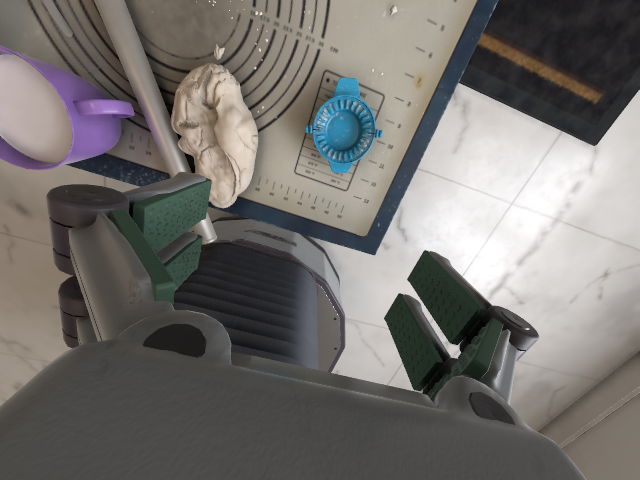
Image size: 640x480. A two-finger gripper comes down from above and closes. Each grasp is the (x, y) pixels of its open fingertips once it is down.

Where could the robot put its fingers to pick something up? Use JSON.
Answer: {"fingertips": [[316, 157], [371, 103]]}

